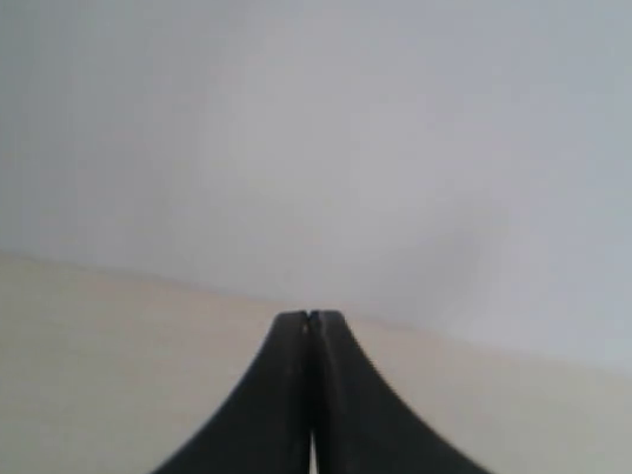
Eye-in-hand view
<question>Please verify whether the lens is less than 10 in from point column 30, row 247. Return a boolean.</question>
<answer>False</answer>
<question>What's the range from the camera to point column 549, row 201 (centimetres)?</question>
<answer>Estimated at 74.2 cm.</answer>
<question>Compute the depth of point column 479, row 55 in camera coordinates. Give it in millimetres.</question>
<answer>It's 621 mm away.</answer>
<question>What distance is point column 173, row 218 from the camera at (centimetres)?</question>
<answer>64.8 cm.</answer>
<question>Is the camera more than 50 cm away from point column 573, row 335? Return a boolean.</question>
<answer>True</answer>
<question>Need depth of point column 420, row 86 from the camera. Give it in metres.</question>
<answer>Somewhere near 0.625 m.</answer>
